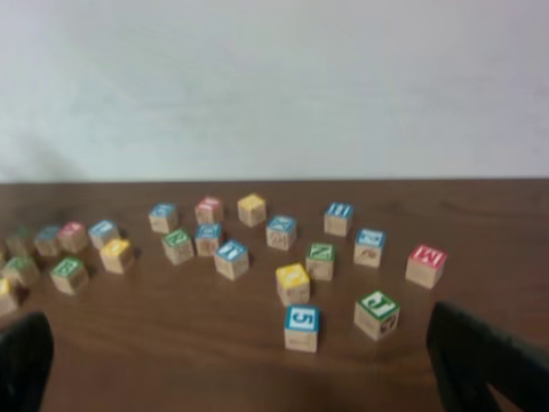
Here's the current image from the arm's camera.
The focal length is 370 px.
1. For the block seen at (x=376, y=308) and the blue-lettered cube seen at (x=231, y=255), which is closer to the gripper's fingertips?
the block
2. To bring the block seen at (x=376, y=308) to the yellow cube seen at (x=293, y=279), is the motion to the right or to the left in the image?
left
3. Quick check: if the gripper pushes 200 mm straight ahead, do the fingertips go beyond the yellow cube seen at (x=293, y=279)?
no
